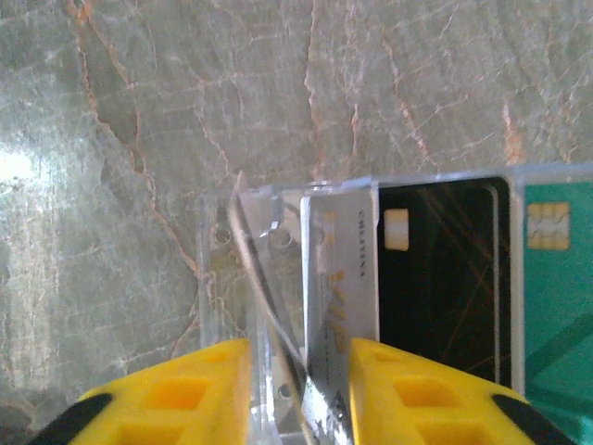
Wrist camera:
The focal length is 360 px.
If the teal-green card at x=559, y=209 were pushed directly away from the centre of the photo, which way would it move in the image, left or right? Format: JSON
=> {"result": "right"}
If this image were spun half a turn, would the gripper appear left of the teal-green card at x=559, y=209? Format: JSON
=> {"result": "no"}
